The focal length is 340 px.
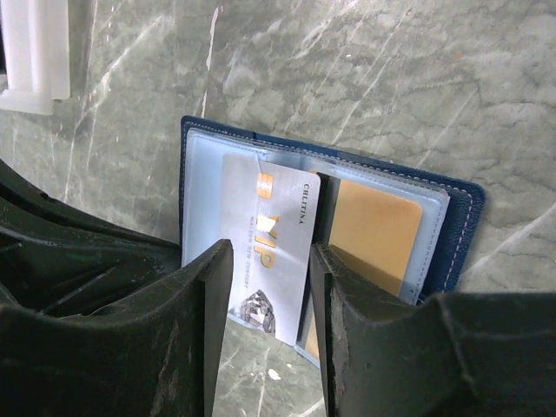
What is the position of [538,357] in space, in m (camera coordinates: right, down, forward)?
(0.023, 0.013, 0.030)

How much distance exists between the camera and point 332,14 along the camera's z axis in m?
0.138

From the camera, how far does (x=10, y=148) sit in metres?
0.408

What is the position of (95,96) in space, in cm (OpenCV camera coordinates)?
(-14.8, -8.6, 26.5)

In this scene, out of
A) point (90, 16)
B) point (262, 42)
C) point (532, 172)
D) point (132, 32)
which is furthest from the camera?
point (90, 16)

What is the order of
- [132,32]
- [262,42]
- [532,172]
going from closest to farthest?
1. [532,172]
2. [262,42]
3. [132,32]

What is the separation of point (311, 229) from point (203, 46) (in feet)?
0.388

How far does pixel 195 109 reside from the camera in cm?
19.7

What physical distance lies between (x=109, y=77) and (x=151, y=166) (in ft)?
0.253

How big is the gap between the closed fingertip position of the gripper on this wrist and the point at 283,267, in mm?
15

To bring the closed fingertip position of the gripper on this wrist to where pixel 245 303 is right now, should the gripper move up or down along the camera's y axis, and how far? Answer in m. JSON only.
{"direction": "down", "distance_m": 0.034}

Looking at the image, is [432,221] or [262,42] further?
[262,42]

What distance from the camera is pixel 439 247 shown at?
126 mm

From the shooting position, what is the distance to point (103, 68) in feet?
0.821

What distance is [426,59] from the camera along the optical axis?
12.0cm

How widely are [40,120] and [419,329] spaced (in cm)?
41.1

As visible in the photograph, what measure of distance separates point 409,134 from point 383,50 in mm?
33

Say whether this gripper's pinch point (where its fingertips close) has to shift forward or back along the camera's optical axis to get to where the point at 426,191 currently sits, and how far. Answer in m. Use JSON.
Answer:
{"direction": "back", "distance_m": 0.026}

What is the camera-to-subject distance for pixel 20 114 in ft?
1.215

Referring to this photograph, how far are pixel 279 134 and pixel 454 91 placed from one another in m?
0.078

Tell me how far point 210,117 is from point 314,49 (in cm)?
7.3

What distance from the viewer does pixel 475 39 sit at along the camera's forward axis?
11.0cm

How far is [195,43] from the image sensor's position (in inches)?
7.43

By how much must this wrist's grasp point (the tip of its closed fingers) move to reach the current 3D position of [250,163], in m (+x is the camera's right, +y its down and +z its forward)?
(-0.013, -0.037, 0.013)

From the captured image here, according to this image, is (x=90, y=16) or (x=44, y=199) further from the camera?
(x=90, y=16)

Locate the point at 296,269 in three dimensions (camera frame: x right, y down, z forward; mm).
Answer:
(6, 29, 155)

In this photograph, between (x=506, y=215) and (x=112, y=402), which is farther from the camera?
(x=506, y=215)
